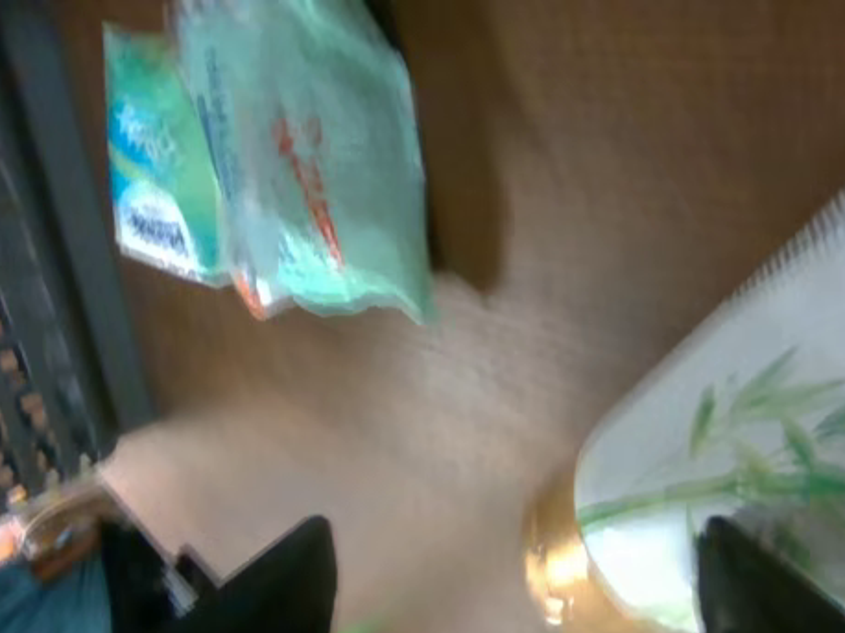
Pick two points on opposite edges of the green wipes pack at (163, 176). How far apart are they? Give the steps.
Actual size ~ 7.8 cm
Edge pixels: (146, 36), (175, 274)
Size in pixels = sqrt((175 - 146)**2 + (274 - 36)**2) = 240 px
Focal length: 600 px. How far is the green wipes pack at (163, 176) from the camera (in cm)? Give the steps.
Depth = focal length * actual size / size in pixels = 600 * 7.8 / 240 = 19.5 cm
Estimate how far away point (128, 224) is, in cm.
21.6
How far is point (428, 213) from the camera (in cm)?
19.0
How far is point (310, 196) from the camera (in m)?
0.17
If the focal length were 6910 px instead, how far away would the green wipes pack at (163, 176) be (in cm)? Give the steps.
Depth = focal length * actual size / size in pixels = 6910 * 7.8 / 240 = 224.6 cm
